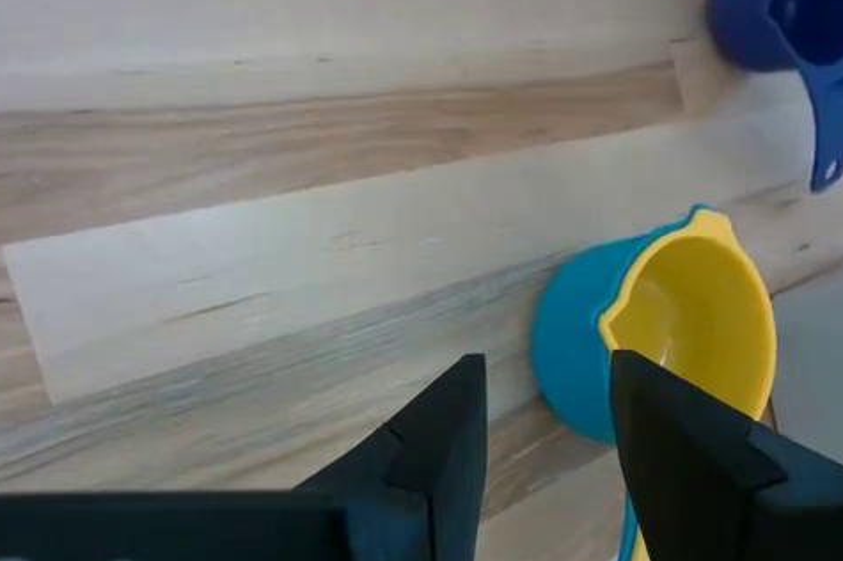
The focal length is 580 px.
[request] if the hand moves 0.12 m straight ahead, does it still fall short of the handle at (829, 130)
[reply] Yes
[request] Compared with the jaws, is the handle at (829, 130) on the left or the right?
[reply] Right
[request] vertical offset of the handle at (829, 130) from the tool axis in the gripper's frame?
[reply] Up 0.027 m
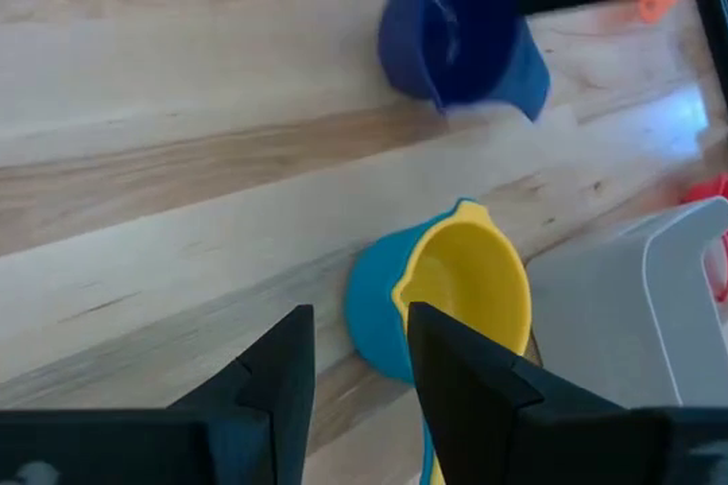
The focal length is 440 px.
[request] if the hand moves 0.2 m straight ahead, does it still fall short of the teal cup at (374, 317)
[reply] No
[request] Compared with the jaws, is the teal cup at (374, 317) on the left or the right?
[reply] Right
